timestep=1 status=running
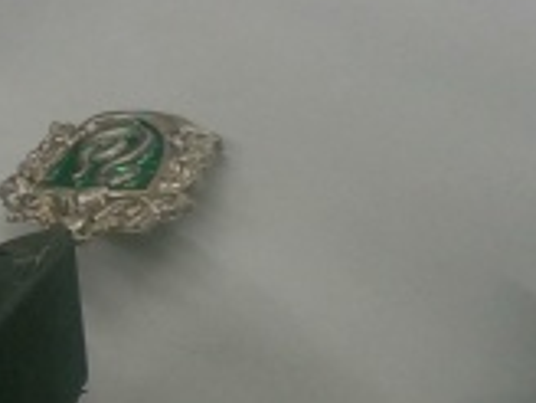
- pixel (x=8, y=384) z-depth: 71 mm.
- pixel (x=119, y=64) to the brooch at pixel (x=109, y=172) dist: 36 mm.
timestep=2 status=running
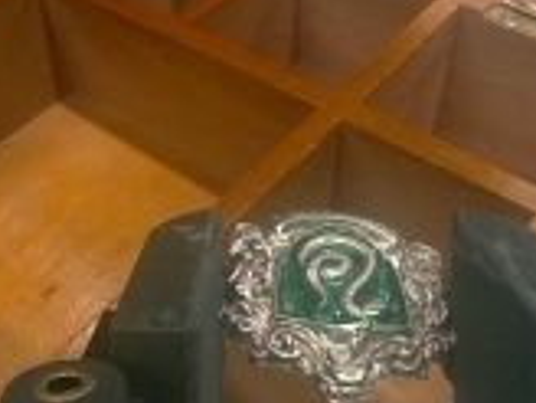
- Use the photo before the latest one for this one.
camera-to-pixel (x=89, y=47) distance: 152 mm.
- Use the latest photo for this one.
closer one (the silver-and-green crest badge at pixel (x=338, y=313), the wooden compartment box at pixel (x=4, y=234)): The silver-and-green crest badge.
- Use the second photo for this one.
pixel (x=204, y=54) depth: 214 mm.
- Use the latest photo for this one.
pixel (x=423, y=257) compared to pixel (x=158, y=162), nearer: Pixel (x=423, y=257).
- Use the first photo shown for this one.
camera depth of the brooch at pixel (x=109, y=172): 121 mm.
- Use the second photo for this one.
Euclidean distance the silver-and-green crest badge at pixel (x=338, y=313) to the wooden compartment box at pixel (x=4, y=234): 177 mm.
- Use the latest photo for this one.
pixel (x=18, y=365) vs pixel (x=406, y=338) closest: Pixel (x=406, y=338).
